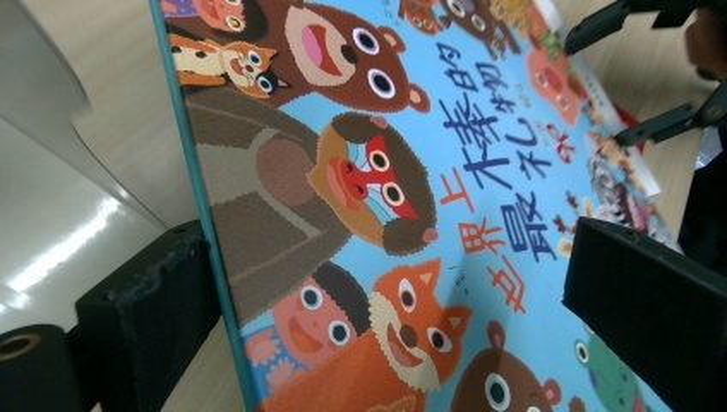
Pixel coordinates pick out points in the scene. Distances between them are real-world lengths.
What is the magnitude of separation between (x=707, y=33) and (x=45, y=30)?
1.319 ft

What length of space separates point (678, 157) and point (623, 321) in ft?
1.02

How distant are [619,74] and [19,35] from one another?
1.343 feet

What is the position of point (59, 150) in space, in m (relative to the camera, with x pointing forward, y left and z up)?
(0.178, 0.147, 0.027)

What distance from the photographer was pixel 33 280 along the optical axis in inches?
6.18

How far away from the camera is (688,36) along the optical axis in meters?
0.26

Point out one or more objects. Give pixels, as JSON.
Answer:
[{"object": "book", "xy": [360, 172]}]

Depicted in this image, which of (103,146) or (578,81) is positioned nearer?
(103,146)

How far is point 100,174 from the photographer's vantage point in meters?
0.18

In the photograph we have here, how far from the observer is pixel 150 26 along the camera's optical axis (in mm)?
212

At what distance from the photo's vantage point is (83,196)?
17.3cm

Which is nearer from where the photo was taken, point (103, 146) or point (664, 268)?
point (664, 268)

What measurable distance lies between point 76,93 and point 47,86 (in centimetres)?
1.3

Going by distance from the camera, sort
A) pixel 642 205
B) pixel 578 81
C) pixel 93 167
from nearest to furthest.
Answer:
pixel 93 167 → pixel 642 205 → pixel 578 81

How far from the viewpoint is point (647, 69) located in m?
0.32

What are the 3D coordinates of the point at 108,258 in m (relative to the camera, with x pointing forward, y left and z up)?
(0.168, 0.116, -0.024)

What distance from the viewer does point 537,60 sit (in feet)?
0.73

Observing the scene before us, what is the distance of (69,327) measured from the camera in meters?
0.15
